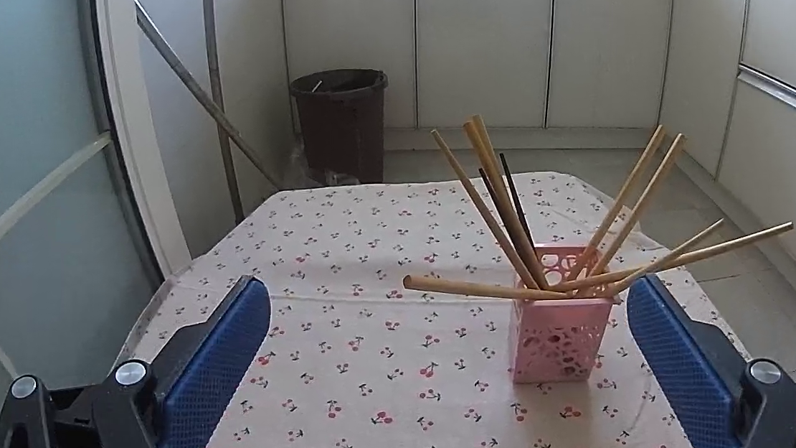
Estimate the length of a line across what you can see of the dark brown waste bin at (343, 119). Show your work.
Physical size: about 23.0 cm
Edge pixels: (296, 127), (383, 127)
Apparent size = 383 - 296 = 87 px
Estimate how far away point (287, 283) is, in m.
0.457
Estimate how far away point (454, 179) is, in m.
1.270
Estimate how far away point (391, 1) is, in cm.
120.7
